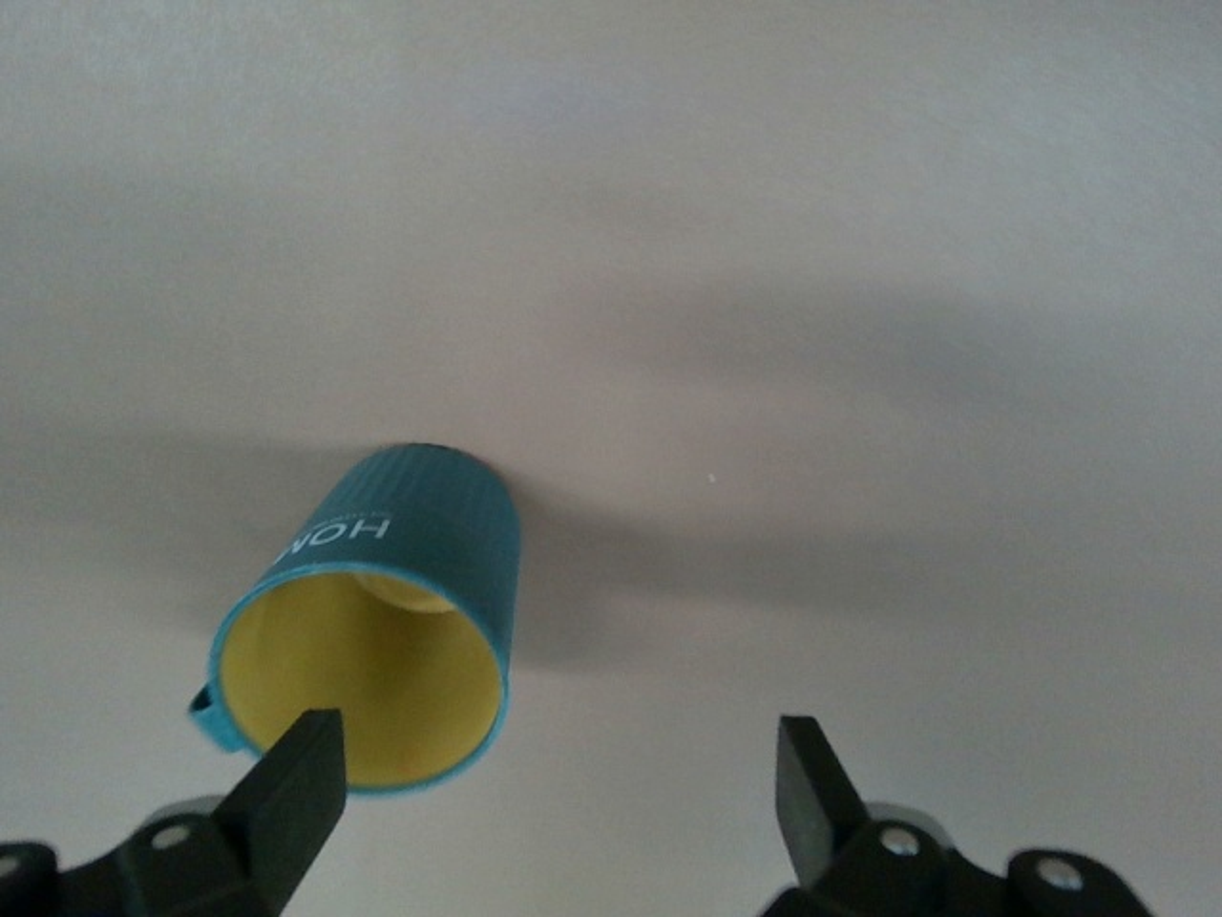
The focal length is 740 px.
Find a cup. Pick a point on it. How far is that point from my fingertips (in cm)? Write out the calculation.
Where the fingertips would meet: at (567, 730), depth: about 16.4 cm
Cup: at (379, 619), depth: about 29.1 cm
Ahead = object depth - fingertip depth = 29.1 - 16.4 = 12.7 cm
Right of the fingertips: about -8.3 cm
Down from the fingertips: about 0.3 cm
Total distance = sqrt(ahead^2 + right^2 + down^2) = sqrt(12.7^2 + (-8.3)^2 + 0.3^2) = 15.2 cm
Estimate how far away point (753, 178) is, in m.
0.247
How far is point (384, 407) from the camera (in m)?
0.273
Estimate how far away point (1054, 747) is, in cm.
34.3
